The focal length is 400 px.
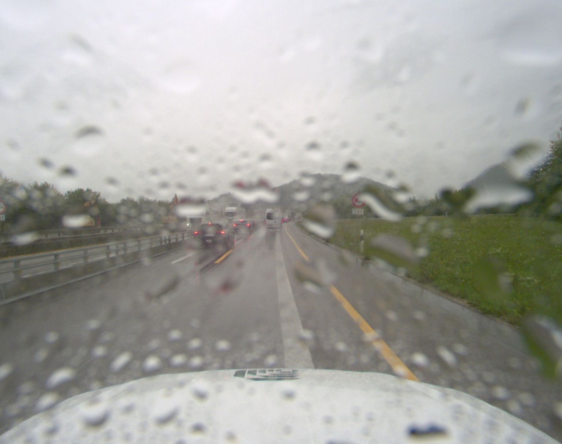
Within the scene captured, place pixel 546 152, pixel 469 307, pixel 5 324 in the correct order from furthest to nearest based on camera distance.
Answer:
pixel 546 152
pixel 5 324
pixel 469 307

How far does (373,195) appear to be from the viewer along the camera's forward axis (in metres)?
20.5

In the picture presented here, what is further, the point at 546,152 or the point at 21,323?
the point at 546,152

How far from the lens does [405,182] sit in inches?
791

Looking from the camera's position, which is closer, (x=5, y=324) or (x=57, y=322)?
(x=5, y=324)

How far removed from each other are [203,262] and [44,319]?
37.0 feet

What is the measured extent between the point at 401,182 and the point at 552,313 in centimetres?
1454

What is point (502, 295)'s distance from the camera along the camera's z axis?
749 cm

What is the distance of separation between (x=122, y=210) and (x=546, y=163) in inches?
2143

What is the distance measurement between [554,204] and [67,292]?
4439cm

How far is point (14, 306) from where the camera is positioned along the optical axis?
779cm

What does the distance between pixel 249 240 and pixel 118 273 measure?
84.4ft

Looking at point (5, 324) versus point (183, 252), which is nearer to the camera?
point (5, 324)

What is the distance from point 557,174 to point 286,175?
3123cm

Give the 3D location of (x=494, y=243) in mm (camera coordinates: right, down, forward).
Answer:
(10174, 1022, 19600)

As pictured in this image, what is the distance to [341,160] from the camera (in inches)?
812

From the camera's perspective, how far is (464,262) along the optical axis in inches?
555

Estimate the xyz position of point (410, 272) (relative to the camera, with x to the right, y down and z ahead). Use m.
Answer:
(3.50, 1.35, 11.05)

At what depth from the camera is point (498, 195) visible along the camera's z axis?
7281 centimetres

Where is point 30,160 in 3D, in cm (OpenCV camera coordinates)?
(-1309, -315, 1999)

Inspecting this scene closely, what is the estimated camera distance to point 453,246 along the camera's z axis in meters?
19.4

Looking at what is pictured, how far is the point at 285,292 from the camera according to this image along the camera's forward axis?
8370mm

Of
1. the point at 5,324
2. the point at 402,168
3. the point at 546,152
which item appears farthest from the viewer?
the point at 546,152
